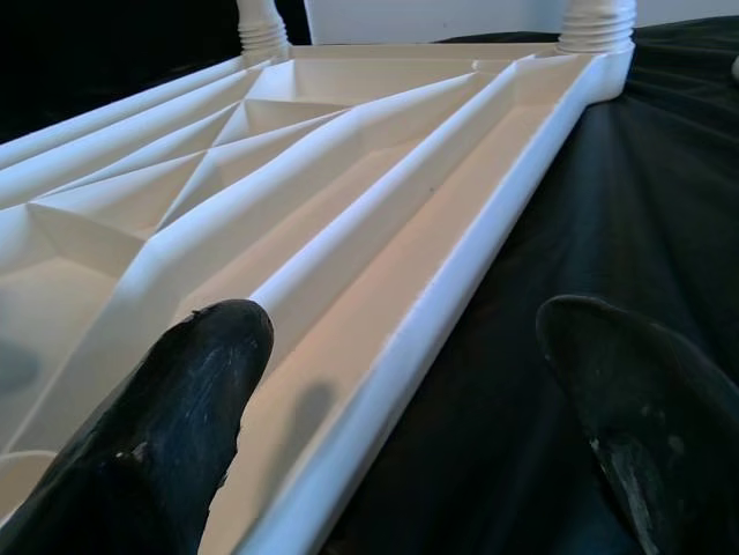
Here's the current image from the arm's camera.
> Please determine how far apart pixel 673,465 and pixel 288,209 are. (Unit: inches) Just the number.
7.9
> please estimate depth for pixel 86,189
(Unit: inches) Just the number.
9.2
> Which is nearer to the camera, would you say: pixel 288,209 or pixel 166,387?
pixel 166,387
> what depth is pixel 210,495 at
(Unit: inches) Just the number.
3.0
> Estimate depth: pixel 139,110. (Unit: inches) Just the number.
14.3
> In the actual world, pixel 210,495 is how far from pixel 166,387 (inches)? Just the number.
0.9
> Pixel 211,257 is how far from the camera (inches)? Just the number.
7.9
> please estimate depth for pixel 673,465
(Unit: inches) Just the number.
2.6
